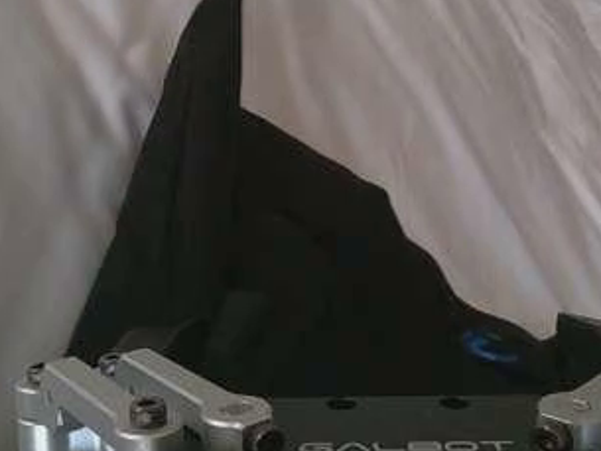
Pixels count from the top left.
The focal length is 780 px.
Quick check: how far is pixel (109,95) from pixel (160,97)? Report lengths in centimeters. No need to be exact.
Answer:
2cm
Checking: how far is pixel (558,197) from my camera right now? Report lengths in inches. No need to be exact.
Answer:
24in
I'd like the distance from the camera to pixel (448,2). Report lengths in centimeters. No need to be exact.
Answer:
69cm
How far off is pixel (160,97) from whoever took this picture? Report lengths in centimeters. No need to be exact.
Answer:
32cm
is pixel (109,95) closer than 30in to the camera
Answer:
yep
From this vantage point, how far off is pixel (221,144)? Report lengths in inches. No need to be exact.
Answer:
12in
